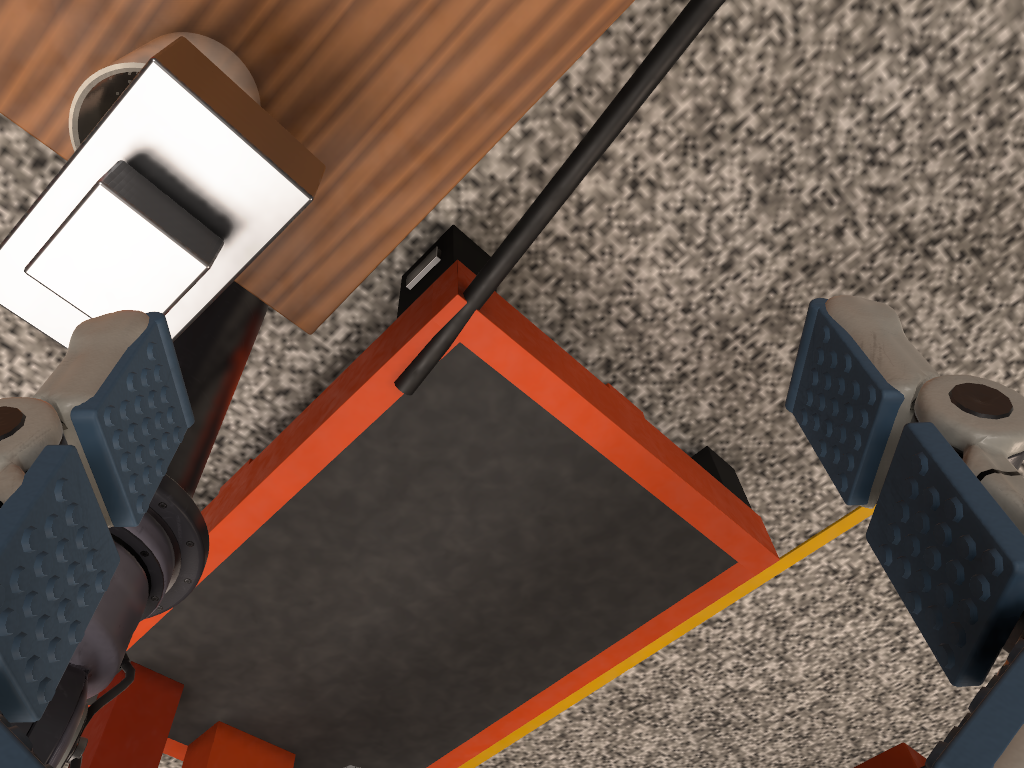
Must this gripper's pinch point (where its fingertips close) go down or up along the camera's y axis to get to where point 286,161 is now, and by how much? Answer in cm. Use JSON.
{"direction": "up", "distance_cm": 9.7}

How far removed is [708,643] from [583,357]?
0.978 m

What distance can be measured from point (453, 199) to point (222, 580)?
2.669ft

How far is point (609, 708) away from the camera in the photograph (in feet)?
7.377

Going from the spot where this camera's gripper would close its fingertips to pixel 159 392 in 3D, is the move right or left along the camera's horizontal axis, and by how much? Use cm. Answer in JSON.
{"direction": "left", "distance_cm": 5.3}

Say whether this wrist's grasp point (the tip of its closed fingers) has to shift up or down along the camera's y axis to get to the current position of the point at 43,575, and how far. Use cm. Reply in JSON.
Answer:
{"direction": "down", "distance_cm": 2.7}

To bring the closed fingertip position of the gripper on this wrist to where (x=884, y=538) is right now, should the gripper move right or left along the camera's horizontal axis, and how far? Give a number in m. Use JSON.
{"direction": "right", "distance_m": 0.056}

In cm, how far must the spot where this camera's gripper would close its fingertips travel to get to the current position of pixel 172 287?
26.3

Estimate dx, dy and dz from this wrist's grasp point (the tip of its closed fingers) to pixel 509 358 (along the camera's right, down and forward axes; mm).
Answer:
(-1, -35, 1109)

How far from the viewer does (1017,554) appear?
0.088 meters

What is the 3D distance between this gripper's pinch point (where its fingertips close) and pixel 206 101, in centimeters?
26.4

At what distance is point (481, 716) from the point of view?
5.792ft

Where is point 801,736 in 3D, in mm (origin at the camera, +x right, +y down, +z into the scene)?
(859, 1046, 2383)

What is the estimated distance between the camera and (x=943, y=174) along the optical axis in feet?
4.653

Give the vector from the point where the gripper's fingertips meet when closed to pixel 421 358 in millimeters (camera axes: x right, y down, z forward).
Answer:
(-135, -34, 1090)

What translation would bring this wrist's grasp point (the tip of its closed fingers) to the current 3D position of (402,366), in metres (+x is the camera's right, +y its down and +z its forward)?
(-0.166, -0.022, 1.105)

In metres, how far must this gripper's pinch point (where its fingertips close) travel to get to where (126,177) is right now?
0.272

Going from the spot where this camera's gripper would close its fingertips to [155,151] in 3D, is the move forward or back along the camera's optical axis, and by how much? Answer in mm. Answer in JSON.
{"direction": "forward", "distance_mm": 209}

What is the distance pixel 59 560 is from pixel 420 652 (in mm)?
1625

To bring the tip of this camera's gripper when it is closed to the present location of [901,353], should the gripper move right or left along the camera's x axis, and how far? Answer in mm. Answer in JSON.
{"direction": "right", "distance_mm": 61}
